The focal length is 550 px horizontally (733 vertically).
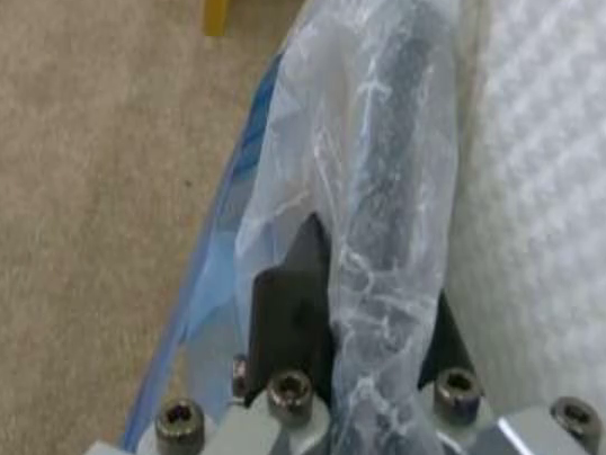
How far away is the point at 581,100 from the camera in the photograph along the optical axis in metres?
0.127

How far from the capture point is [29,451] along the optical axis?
374mm

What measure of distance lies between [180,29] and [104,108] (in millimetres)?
144

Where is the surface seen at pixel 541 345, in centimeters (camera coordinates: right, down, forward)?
(5.9, 2.2, 13.8)

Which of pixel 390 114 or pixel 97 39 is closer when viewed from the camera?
pixel 390 114

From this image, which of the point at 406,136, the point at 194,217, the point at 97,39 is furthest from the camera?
the point at 97,39

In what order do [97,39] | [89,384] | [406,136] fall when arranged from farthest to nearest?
[97,39]
[89,384]
[406,136]

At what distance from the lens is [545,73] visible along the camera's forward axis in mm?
135

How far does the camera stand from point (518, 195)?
14.4 cm

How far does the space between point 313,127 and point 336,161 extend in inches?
0.46

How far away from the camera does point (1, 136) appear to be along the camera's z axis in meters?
0.533

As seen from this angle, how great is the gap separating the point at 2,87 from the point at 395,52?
0.566 metres

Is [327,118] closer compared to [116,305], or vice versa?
[327,118]

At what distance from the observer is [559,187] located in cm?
13.3

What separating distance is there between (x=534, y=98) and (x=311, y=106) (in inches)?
2.16

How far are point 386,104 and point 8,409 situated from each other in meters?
0.373

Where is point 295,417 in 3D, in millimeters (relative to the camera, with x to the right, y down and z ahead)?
(-1, 24, 94)

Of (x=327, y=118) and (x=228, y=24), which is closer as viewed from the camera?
(x=327, y=118)

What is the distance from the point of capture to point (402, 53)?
0.401 ft

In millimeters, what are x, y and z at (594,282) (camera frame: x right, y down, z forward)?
(64, 9, 124)

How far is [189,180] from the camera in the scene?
0.543m

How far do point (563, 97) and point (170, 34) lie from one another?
0.600m

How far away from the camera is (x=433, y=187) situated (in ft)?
0.381
